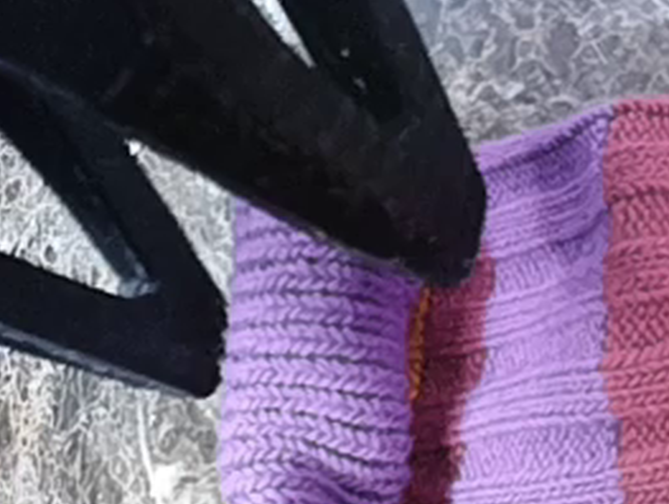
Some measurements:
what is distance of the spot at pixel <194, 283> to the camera About 12.2 centimeters.
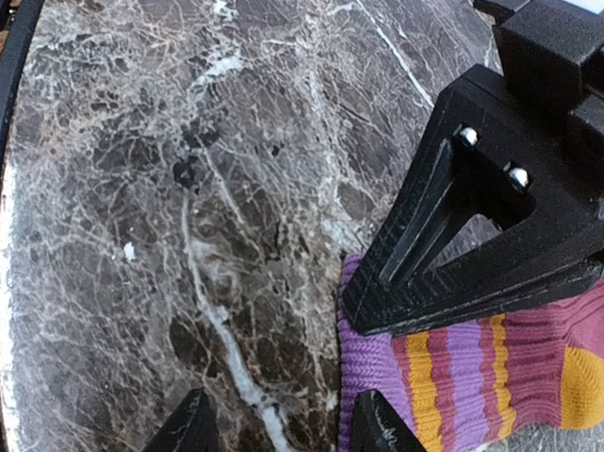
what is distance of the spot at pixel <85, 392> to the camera About 8.5 centimeters.
